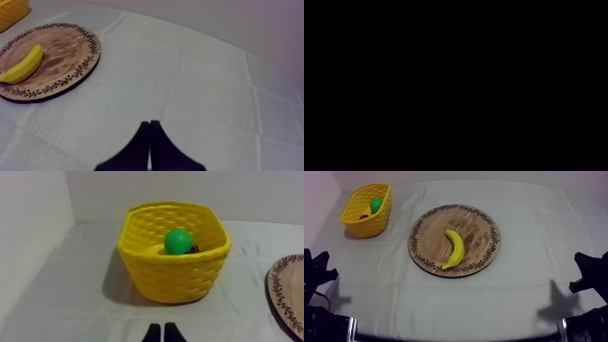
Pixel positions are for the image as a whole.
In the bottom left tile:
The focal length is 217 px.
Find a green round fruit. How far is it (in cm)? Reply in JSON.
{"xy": [178, 241], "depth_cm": 43.4}
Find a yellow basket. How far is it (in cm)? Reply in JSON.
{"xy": [173, 277], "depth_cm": 32.1}
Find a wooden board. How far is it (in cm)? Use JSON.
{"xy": [299, 288], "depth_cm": 37.6}
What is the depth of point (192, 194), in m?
0.615
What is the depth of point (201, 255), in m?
0.298
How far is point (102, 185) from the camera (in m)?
0.619
